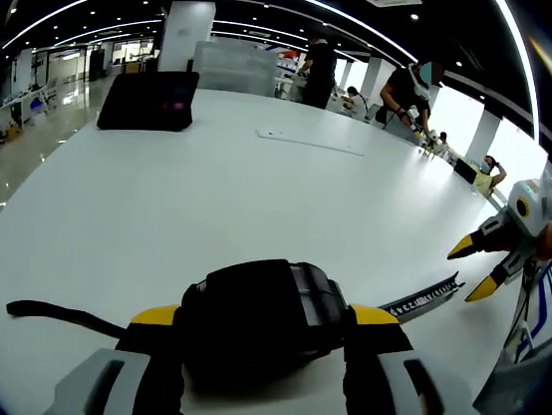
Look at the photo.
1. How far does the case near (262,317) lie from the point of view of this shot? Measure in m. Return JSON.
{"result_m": 0.07}
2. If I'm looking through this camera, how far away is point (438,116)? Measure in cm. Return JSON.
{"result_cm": 413}
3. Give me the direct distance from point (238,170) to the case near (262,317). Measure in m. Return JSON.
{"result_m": 0.27}
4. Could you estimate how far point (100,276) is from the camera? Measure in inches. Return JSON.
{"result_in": 5}
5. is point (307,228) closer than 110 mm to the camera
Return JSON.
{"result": false}
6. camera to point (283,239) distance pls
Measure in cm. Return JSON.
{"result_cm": 23}
